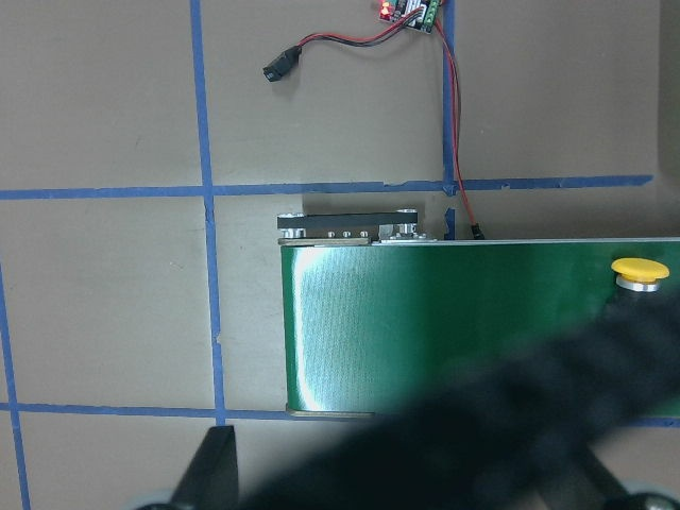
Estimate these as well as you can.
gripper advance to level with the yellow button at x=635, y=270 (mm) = 235
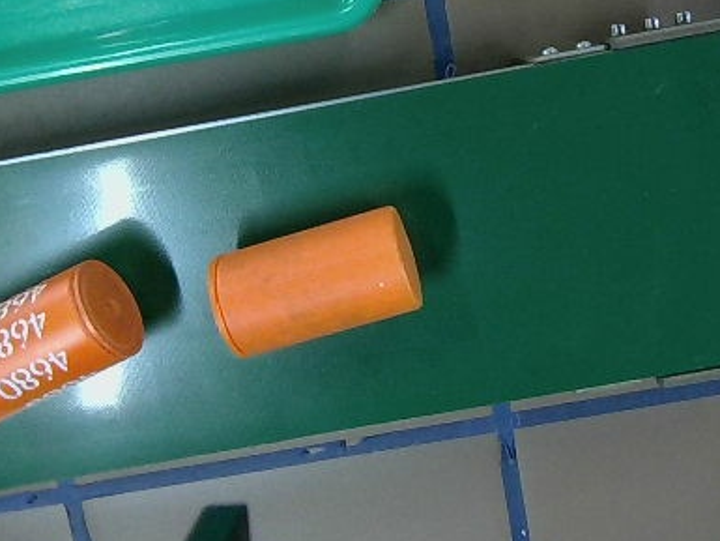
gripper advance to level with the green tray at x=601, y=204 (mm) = 227
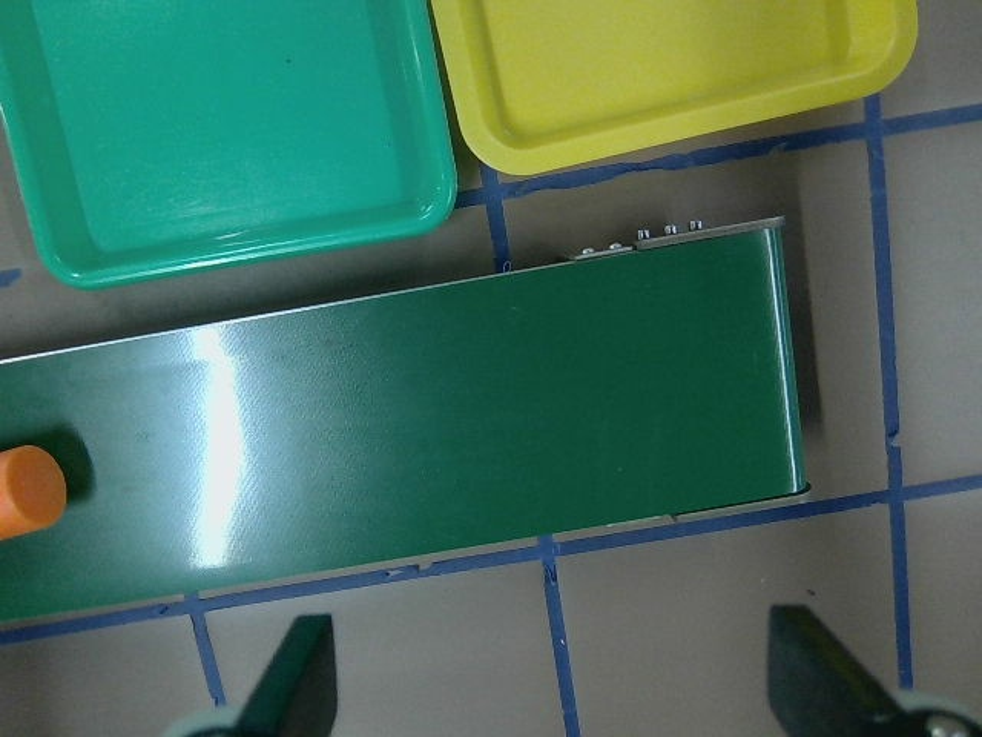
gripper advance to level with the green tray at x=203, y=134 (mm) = 290
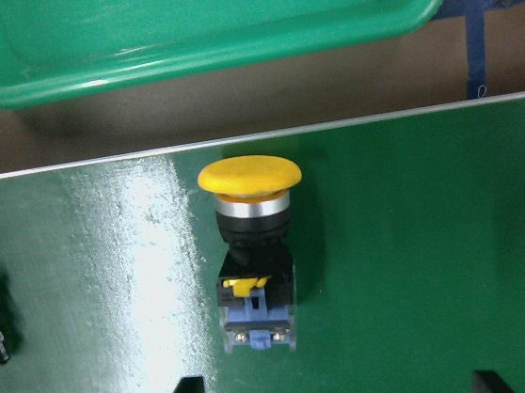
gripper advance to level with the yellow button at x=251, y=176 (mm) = 10
